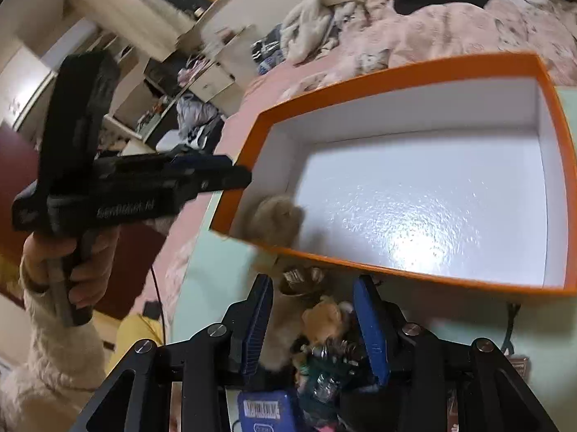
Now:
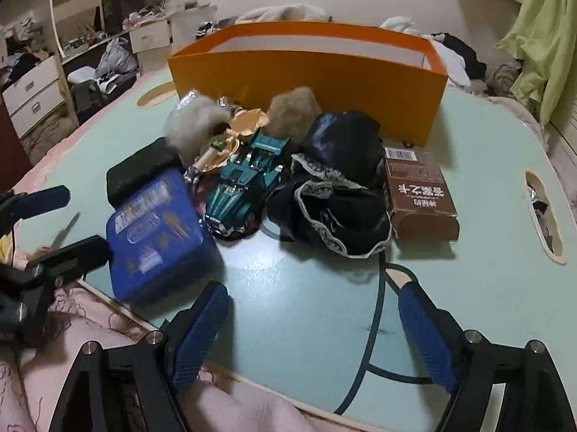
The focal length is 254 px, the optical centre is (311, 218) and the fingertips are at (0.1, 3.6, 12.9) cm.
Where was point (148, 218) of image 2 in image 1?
[266, 423]
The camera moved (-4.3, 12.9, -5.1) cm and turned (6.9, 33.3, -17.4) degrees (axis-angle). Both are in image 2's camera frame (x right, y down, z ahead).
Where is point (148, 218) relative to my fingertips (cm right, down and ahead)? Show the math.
In image 1: (266, 423)
Lens distortion: too large to triangulate
Estimated depth ~ 11.8 cm
Right of the camera ~ -8.9 cm
Down from the camera ~ 0.0 cm
From the fingertips = (right, down, depth) - fingertips = (-8.9, 0.0, 11.8) - (0.1, 3.6, 12.9) = (-9.0, -3.6, -1.1) cm
Between the fingers? no
